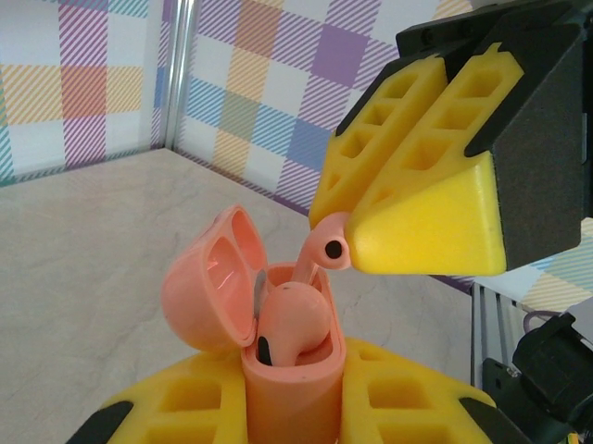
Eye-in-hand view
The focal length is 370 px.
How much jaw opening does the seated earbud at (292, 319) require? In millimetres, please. Somewhere near 14 millimetres.
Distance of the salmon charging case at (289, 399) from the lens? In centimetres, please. Approximately 6 centimetres.
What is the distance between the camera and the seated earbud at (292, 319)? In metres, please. Approximately 0.07 metres.
